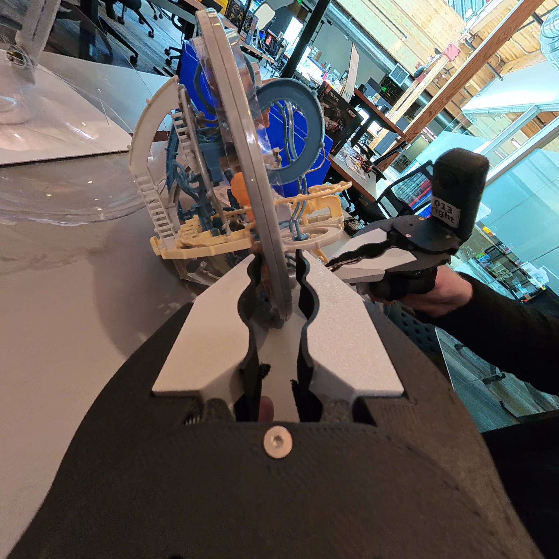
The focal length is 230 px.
Farther one, the surface at column 428, row 264 or the surface at column 553, row 294?
=> the surface at column 553, row 294
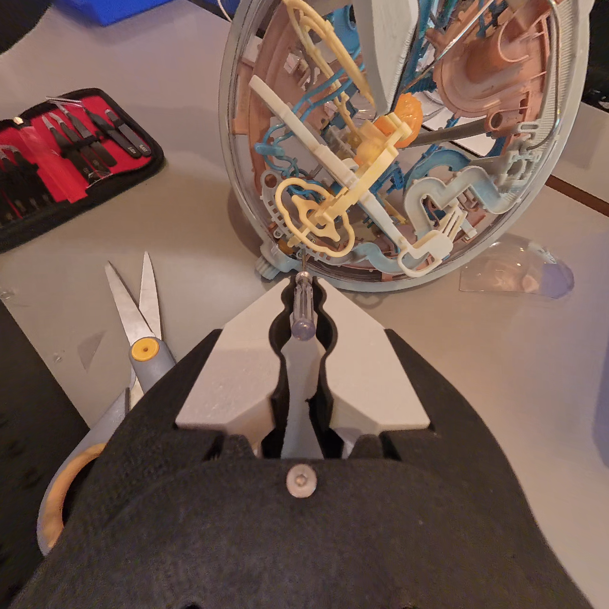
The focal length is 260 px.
Farther one, the surface at column 304, row 290 or the surface at column 266, row 403?
=> the surface at column 304, row 290
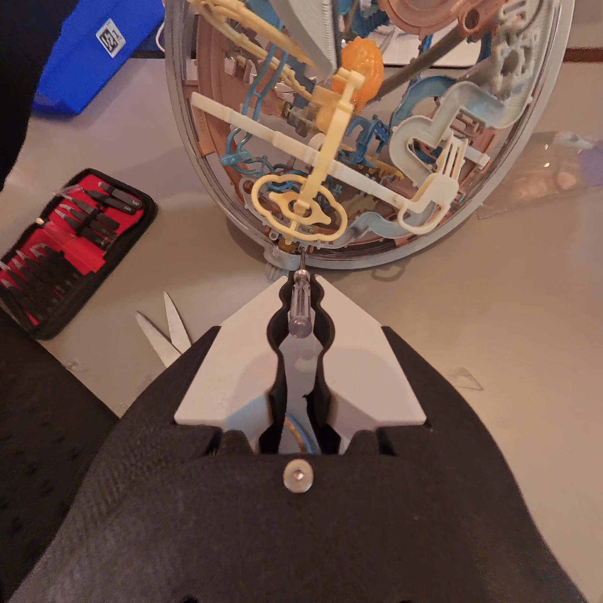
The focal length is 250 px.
Farther one, the surface at column 72, row 203 or the surface at column 578, row 105?
=> the surface at column 72, row 203
